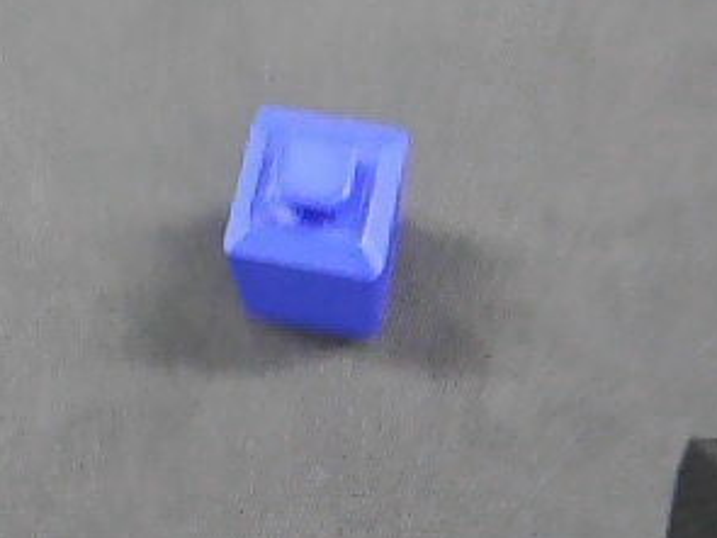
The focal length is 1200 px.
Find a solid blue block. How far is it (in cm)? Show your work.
Position in the image: (312, 237)
Edge pixels: (232, 208), (397, 236)
Span in the image = sqrt((397 - 232)^2 + (236 - 208)^2) = 167 px
Real span ≈ 4.7 cm
Depth = focal length * real span / span in the image = 1200 * 4.7 / 167 = 33.8 cm
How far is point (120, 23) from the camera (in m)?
0.442
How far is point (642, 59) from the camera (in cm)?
42.3
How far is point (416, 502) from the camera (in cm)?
37.7
